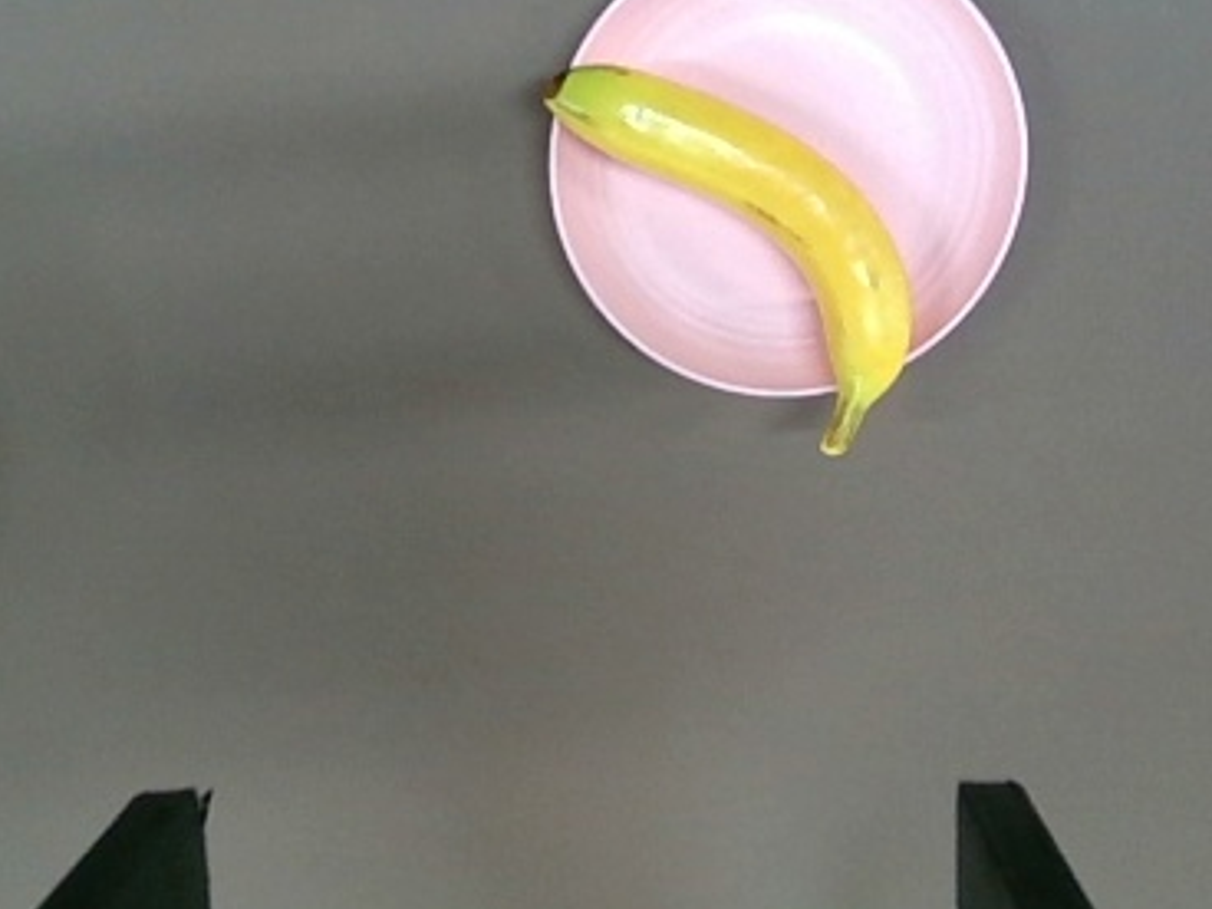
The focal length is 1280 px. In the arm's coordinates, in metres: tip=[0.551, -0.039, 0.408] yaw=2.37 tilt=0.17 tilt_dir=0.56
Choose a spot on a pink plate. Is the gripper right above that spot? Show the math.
Pink plate: at (808, 24)
Spot straight below the gripper: (669, 225)
Offset right in the image: about 0.058 m
Offset up in the image: about 0.083 m
Image right, in the arm's axes = (cos(yaw), sin(yaw)) = (cos(2.37), sin(2.37)) = (-0.717, 0.697)
Image up, in the arm's axes = (-sin(yaw), cos(yaw)) = (-0.697, -0.717)
Move = offset right * image right + offset up * image up = 0.058 * (-0.717, 0.697) + 0.083 * (-0.697, -0.717) = (-0.099, -0.019) m
Target = tip + move = (0.551, -0.039) + (-0.099, -0.019) = (0.452, -0.058) m
Distance to move = sqrt((-0.099)^2 + (-0.019)^2) = 0.101 m
Lined up (within 0.02 m)? 0.101 >= 0.02, so no
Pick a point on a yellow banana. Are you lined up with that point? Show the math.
Yellow banana: at (676, 133)
Spot straight below the gripper: (669, 225)
Offset right in the image: about 0.004 m
Offset up in the image: about 0.043 m
Image right, in the arm's axes = (cos(yaw), sin(yaw)) = (cos(2.37), sin(2.37)) = (-0.717, 0.697)
Image up, in the arm's axes = (-sin(yaw), cos(yaw)) = (-0.697, -0.717)
Move = offset right * image right + offset up * image up = 0.004 * (-0.717, 0.697) + 0.043 * (-0.697, -0.717) = (-0.033, -0.028) m
Target = tip + move = (0.551, -0.039) + (-0.033, -0.028) = (0.518, -0.067) m
Distance to move = sqrt((-0.033)^2 + (-0.028)^2) = 0.043 m
Lined up (within 0.02 m)? 0.043 >= 0.02, so no
